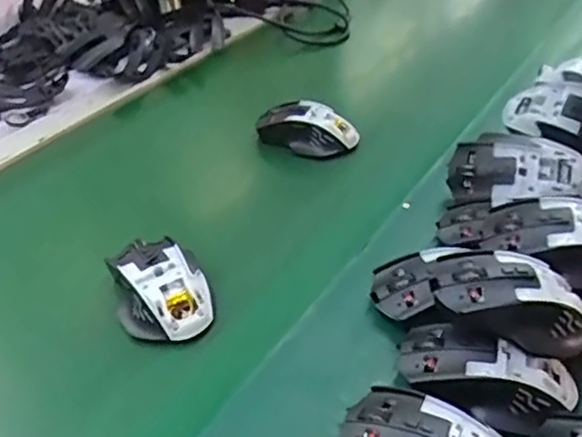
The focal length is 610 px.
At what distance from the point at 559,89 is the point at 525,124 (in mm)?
50

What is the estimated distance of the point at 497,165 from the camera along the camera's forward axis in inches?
22.14

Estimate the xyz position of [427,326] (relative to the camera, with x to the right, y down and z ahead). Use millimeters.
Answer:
(99, 79, 446)

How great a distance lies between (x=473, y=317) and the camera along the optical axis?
410 millimetres

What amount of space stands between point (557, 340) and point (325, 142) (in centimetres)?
35.3

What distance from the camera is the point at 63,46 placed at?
0.91m

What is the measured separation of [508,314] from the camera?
1.313ft

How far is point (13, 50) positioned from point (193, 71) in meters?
0.28

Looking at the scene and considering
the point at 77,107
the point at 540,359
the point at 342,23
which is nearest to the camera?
the point at 540,359

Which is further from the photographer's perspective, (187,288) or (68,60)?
(68,60)

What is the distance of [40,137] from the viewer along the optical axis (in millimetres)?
727

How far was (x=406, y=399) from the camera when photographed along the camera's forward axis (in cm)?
39.0

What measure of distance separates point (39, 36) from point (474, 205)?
0.67 metres

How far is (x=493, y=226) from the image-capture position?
486 millimetres

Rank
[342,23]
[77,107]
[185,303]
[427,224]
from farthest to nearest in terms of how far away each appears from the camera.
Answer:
[342,23]
[77,107]
[427,224]
[185,303]

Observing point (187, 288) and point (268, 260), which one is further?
point (268, 260)

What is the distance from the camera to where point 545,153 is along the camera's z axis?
55.3 cm

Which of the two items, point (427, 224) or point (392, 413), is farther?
point (427, 224)

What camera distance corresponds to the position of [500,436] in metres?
0.38

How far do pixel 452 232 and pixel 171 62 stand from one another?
509 mm

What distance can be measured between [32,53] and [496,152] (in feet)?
2.24

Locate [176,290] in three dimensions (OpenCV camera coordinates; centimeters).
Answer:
(-9.0, 5.7, 48.5)

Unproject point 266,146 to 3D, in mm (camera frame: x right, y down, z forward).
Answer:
(-29, -85, 720)
